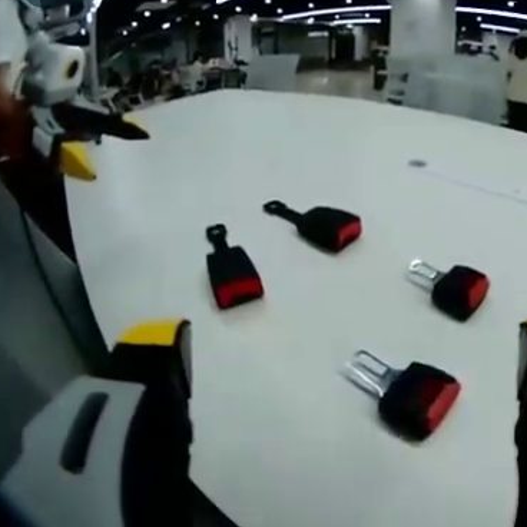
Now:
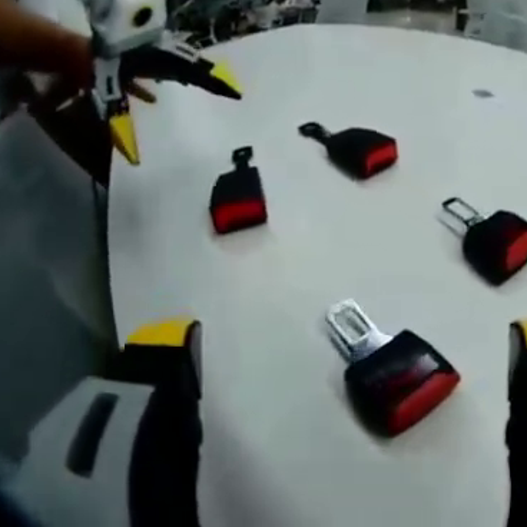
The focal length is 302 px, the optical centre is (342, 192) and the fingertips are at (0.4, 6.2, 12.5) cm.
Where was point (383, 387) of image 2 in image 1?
[412, 403]
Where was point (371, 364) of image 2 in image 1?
[399, 389]
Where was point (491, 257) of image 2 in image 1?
[457, 301]
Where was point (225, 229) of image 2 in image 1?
[227, 305]
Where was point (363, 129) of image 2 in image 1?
[327, 208]
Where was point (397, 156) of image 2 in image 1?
[361, 230]
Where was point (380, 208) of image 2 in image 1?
[355, 275]
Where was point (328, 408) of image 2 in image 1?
[367, 433]
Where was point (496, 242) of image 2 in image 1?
[459, 290]
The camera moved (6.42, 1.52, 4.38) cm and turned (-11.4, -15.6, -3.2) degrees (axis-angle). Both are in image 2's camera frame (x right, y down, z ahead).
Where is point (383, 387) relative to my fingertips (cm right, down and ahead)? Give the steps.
Same point in image 1: (412, 403)
Lens distortion: too large to triangulate
Depth by eye ≈ 12.2 cm
Right of the camera ≈ 2.0 cm
Down from the camera ≈ 9.3 cm
From the fingertips = (right, down, depth) - fingertips = (2.0, 9.3, 12.2) - (0.4, 6.2, 12.5) = (1.6, 3.1, -0.3) cm
Between the fingers? no
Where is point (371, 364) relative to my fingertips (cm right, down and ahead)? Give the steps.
Same point in image 1: (399, 389)
Lens distortion: large, but it has little effect on this depth
Without the rotation = (399, 389) rotated by (11.4, 15.6, 3.2) degrees = (470, 329)
Disparity in x = 470 - 371 = 99 px
Pixels from centre = 470 - 342 = 128 px
Depth = (focal length × move right - pixels from centre × move ahead) / disparity = (302 × 6.42 - 128 × 4.38) / 99 = (1938.84 - 560.64) / 99 = 1378.2 / 99 = 13.9 cm
Right of the camera ≈ 1.5 cm
Down from the camera ≈ 9.0 cm
From the fingertips = (right, down, depth) - fingertips = (1.5, 9.0, 13.9) - (0.4, 6.2, 12.5) = (1.1, 2.8, 1.4) cm
Between the fingers? no
